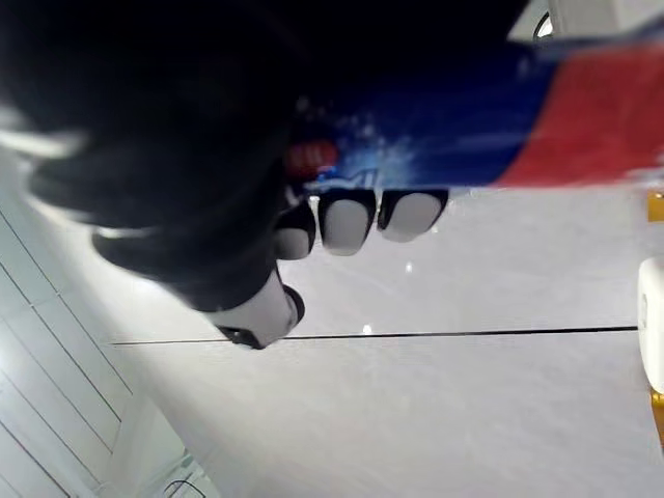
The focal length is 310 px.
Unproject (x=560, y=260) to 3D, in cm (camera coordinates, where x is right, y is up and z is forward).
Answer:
(28.9, -0.1, 38.4)

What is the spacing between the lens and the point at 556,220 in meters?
0.369

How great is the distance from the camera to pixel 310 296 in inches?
23.28

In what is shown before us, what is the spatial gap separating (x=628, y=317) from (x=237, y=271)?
1.608 ft

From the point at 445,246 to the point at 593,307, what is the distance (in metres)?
0.190

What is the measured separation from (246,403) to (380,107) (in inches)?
37.99

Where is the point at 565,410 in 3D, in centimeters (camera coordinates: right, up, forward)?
(35.1, -22.0, 45.3)

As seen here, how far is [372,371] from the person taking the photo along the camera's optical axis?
0.594 meters

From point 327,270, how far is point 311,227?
17.00 inches

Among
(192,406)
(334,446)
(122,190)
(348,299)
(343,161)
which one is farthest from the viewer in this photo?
(192,406)

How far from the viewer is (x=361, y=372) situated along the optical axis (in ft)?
2.000

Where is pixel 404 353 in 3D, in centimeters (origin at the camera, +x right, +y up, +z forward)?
(13.6, -16.1, 53.9)

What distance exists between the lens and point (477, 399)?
1.670 ft

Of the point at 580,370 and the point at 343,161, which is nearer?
the point at 343,161

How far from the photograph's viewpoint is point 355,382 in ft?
2.069

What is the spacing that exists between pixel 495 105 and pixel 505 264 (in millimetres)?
409

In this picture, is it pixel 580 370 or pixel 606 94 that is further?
pixel 580 370

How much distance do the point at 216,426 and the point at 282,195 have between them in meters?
1.235

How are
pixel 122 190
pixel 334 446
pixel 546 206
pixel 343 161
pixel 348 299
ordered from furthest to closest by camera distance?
pixel 334 446 → pixel 348 299 → pixel 546 206 → pixel 343 161 → pixel 122 190

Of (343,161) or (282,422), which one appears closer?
(343,161)

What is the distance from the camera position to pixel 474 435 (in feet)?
1.788

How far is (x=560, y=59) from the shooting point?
0.207 ft

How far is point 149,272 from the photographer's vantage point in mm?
70
